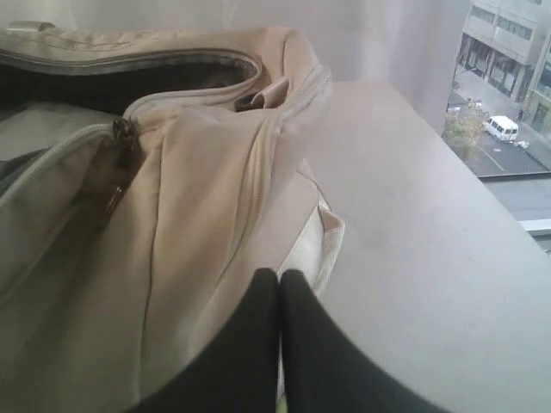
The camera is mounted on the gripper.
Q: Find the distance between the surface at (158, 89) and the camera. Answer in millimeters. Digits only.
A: 457
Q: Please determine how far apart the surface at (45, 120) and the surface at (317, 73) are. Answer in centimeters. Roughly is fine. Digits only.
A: 33
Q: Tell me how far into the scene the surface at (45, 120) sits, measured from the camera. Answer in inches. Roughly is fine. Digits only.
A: 19
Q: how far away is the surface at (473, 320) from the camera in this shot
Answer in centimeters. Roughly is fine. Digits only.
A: 32
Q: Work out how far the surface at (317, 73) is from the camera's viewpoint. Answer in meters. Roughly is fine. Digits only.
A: 0.29
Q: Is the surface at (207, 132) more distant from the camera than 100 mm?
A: yes
